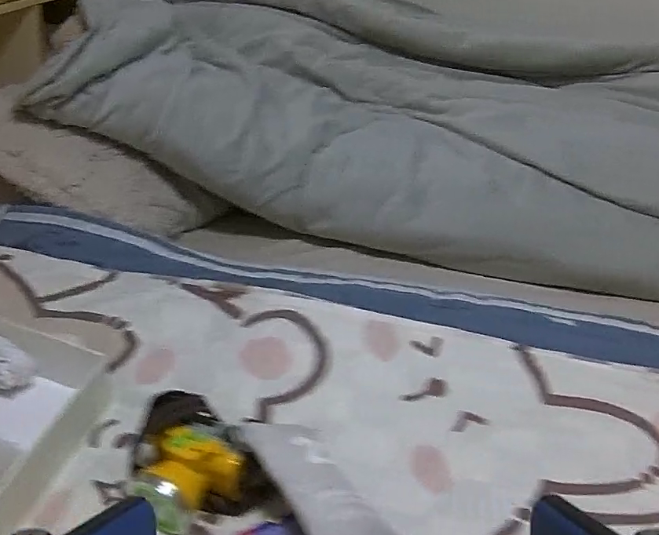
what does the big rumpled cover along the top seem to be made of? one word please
fabric
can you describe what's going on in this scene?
it looks like a bed with bunched-up bedding at the back and a white cover with a cartoon face pattern in front. a few small items sit on the patterned cover near the bottom, including something bright yellow, and there's part of a pale open box at the left edge. the tips of a gripper just poke in at the bottom.
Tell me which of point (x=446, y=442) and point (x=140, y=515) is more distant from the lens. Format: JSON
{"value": "point (x=446, y=442)"}
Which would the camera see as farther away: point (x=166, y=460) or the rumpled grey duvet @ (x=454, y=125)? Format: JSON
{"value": "rumpled grey duvet @ (x=454, y=125)"}
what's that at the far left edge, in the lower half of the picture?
a pale open box or tray
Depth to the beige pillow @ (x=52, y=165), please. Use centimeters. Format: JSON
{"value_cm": 66.8}
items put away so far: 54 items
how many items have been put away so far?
54 items have been put away so far.
